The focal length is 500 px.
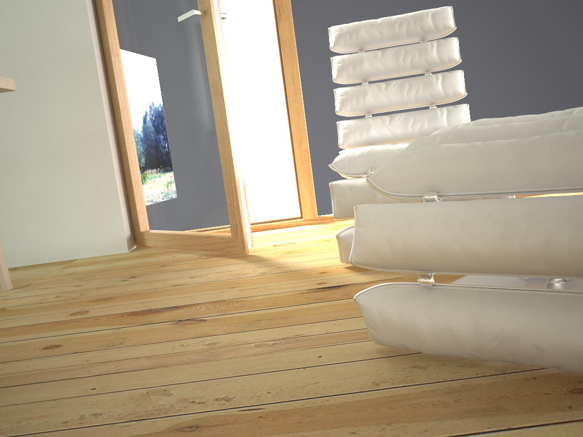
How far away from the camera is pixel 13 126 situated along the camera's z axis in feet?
8.43

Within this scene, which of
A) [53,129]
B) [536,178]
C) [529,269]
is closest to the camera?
[529,269]

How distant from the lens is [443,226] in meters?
0.86

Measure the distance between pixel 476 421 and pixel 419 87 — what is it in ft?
5.52

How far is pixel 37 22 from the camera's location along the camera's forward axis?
2515 mm

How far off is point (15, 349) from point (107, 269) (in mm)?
934

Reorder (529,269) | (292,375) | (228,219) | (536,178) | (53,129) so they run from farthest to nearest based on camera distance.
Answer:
(53,129), (228,219), (292,375), (536,178), (529,269)

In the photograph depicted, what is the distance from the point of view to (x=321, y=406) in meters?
0.84

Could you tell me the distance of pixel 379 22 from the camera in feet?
7.52

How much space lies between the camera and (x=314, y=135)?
273 cm

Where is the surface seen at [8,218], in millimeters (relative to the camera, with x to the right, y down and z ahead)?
(-1468, 80, 2622)

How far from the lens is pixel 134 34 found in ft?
7.97

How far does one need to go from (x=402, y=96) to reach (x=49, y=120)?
5.75 feet

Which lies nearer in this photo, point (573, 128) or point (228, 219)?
point (573, 128)

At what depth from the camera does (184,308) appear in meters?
1.50

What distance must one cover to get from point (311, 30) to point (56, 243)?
68.8 inches

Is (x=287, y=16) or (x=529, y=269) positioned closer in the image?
(x=529, y=269)

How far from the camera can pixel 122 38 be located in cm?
251

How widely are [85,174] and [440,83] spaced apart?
1796 mm

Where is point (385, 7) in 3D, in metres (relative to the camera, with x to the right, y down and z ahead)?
(0.49, -1.03, 2.66)

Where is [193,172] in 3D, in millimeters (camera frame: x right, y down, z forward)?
(-441, -139, 2282)

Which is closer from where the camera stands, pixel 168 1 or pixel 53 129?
pixel 168 1

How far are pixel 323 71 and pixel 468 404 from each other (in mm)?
2166
